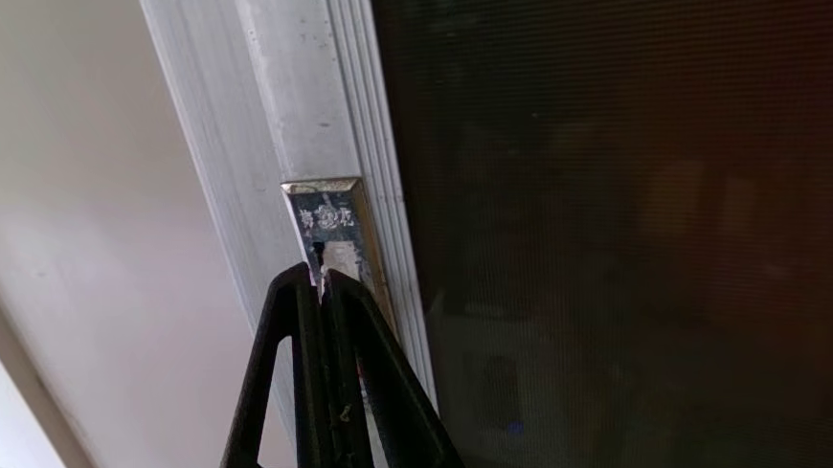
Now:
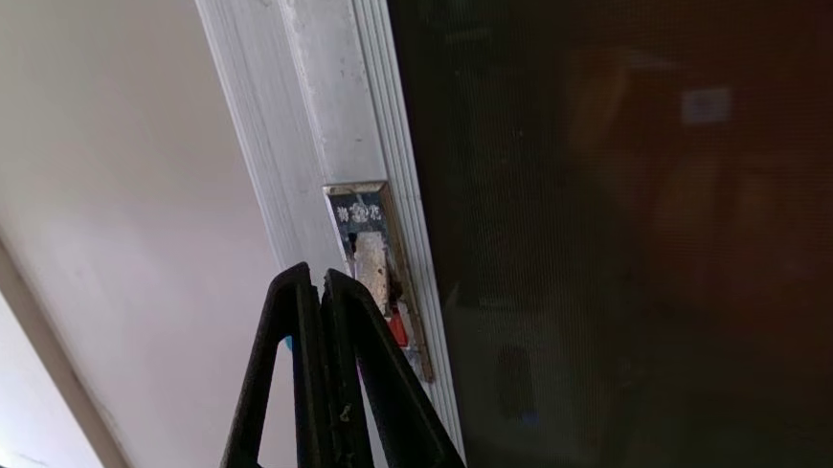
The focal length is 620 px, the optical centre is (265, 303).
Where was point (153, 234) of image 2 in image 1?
[116, 232]
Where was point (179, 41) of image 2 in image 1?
[137, 22]
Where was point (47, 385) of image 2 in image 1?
[10, 390]
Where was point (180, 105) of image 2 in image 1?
[140, 93]
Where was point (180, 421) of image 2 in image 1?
[149, 430]
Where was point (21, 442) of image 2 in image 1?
out of view
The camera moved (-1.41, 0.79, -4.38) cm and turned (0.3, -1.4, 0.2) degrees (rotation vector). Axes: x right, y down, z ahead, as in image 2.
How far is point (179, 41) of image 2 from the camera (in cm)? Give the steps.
Same point in image 1: (137, 22)
Lens distortion: small
Corrected for the turn = (137, 22) rotated by (-0.3, 1.4, -0.2) degrees = (152, 28)
Disparity in x = 152 - 179 = -27 px
Pixels from centre = 152 - 265 = -113 px
Depth = (focal length * move right - pixels from centre * move ahead) / disparity = (620 * (-1.41) - (-113) * (-4.38)) / (-27) = (-874.2 - 494.94) / (-27) = -1369.14 / (-27) = 50.7 cm
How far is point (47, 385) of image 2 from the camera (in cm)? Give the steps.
Same point in image 1: (10, 390)
Lens distortion: small
Corrected for the turn = (10, 390) rotated by (-0.3, 1.4, -0.2) degrees = (28, 393)
Disparity in x = 28 - 47 = -19 px
Pixels from centre = 28 - 265 = -237 px
Depth = (focal length * move right - pixels from centre * move ahead) / disparity = (620 * (-1.41) - (-237) * (-4.38)) / (-19) = (-874.2 - 1038.06) / (-19) = -1912.26 / (-19) = 100.6 cm
